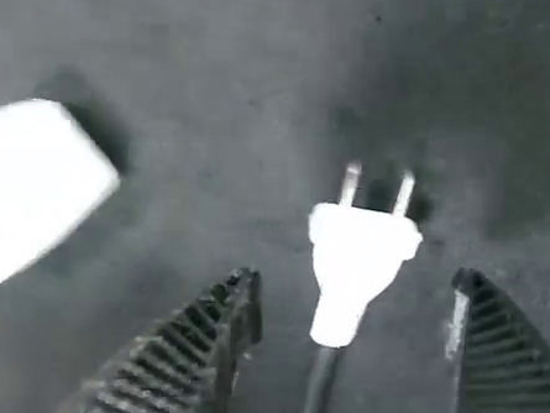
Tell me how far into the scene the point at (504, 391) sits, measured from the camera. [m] 0.090 m
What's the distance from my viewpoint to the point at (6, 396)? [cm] 21.1 cm
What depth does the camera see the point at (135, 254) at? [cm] 17.0 cm
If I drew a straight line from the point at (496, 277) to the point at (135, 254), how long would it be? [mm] 102 mm
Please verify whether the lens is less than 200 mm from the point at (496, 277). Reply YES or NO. YES
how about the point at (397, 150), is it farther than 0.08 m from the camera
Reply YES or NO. YES
